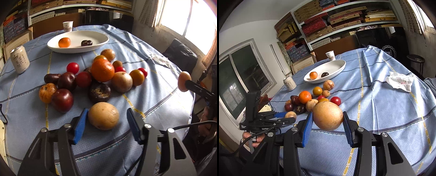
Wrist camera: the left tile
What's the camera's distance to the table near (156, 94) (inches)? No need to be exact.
7
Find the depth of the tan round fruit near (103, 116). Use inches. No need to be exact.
4
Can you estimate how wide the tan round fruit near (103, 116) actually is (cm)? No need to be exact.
4
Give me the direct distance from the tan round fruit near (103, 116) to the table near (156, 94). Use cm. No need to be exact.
14
